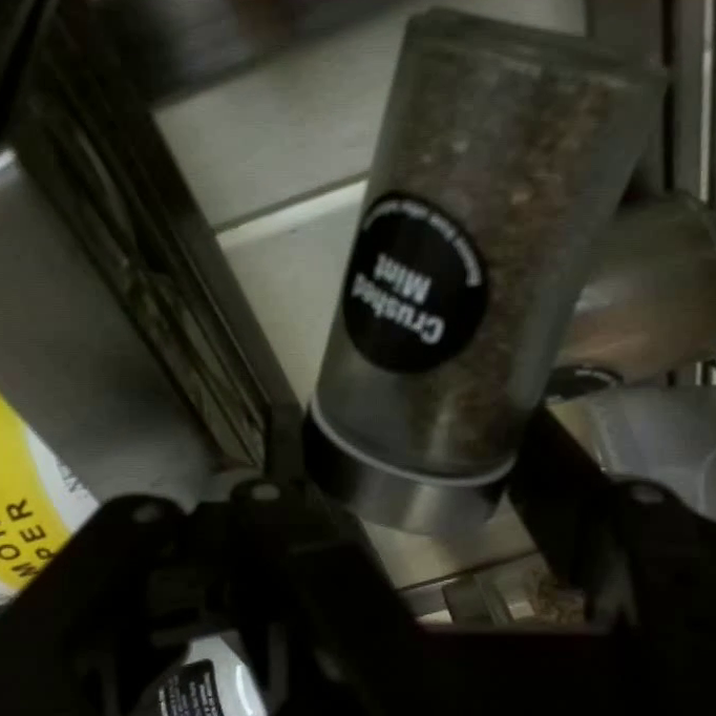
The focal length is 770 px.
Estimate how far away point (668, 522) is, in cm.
11.5
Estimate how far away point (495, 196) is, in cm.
12.0
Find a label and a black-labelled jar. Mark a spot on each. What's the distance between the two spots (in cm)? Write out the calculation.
Label: at (416, 283), depth ~ 12.9 cm
Black-labelled jar: at (523, 108), depth ~ 11.3 cm
Gap across the image ~ 2.7 cm
Depth gap = 12.9 - 11.3 = 1.6 cm
Distance = sqrt(gap across the image**2 + depth gap**2) = sqrt(2.7**2 + 1.6**2) = 3.1 cm
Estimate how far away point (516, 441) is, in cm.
14.7
